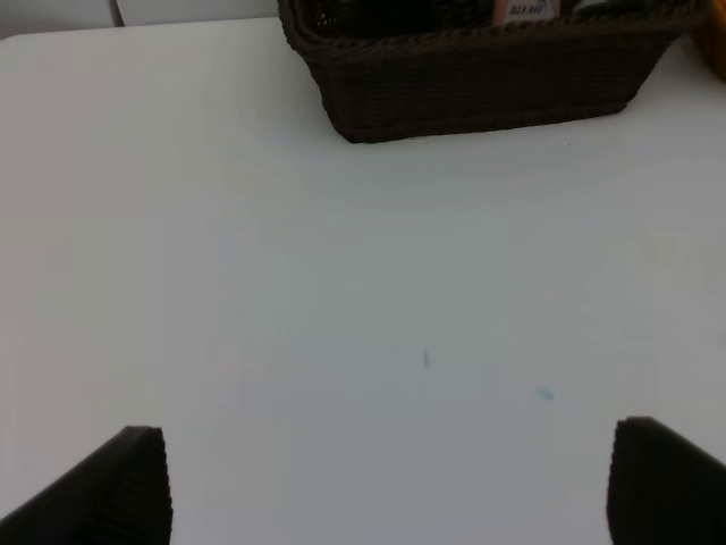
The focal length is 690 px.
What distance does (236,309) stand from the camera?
444 millimetres

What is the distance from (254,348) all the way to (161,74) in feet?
0.946

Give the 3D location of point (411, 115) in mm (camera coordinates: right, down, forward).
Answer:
(31, -121, 514)

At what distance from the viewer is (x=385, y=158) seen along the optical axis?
0.525 meters

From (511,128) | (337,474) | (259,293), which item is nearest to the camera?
(337,474)

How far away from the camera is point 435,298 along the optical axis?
0.448 m

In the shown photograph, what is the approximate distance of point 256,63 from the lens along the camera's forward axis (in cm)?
59.5

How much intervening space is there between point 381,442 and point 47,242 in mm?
272

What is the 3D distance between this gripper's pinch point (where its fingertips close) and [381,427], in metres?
0.276

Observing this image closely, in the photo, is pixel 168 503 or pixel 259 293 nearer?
pixel 168 503

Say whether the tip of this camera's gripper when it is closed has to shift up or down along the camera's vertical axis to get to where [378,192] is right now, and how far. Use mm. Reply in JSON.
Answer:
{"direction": "up", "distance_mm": 92}

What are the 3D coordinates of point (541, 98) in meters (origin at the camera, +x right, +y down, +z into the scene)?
(0.128, -0.133, 0.516)

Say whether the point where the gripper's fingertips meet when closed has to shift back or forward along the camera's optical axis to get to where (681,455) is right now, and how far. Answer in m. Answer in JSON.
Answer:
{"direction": "back", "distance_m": 0.021}

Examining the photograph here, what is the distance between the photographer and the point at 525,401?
404mm

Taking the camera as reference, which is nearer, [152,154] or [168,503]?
[168,503]

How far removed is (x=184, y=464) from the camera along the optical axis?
15.02 inches

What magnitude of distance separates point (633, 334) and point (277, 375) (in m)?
0.222

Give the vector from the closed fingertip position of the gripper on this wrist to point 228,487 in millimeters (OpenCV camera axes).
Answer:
(-79, 84, 250)

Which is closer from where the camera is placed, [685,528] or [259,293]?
[685,528]

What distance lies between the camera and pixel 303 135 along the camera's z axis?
54.1 cm

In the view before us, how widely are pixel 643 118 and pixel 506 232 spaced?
16.8cm

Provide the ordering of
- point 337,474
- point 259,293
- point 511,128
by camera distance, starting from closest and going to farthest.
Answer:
1. point 337,474
2. point 259,293
3. point 511,128

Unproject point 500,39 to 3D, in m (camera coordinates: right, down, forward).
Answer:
(0.087, -0.157, 0.457)

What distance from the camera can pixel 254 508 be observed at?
0.367m

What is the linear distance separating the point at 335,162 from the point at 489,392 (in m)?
0.216

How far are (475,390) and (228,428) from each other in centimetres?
14.6

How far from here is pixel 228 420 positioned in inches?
15.65
